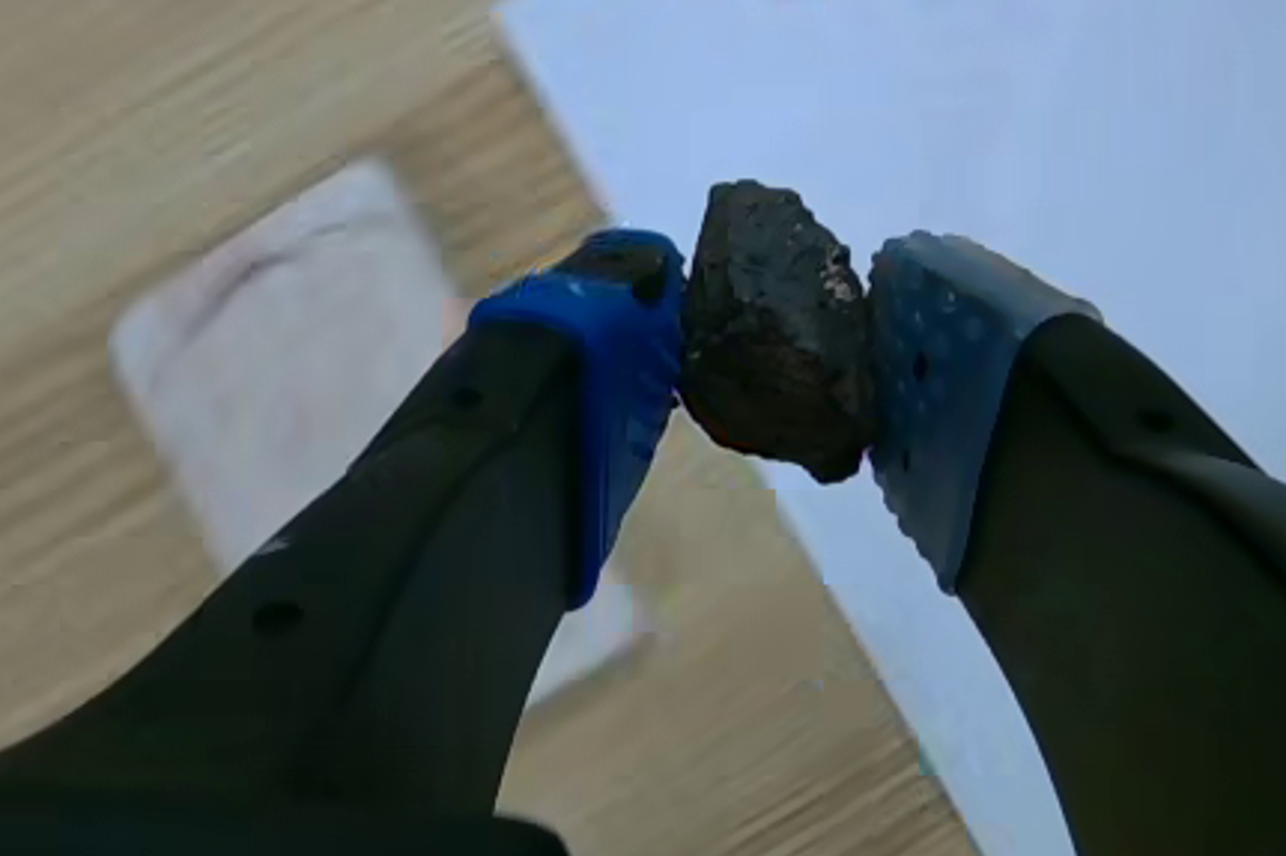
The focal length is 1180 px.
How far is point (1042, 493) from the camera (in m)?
0.102
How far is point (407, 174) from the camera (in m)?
0.221
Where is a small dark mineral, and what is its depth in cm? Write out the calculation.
Pixel: (774, 383)
Endpoints: (684, 332), (869, 332)
Size in the image = 869 - 684 = 185 px
True size: about 2.0 cm
Distance from the camera = focal length * true size / size in the image = 1180 * 2.0 / 185 = 12.8 cm
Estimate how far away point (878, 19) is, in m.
0.217
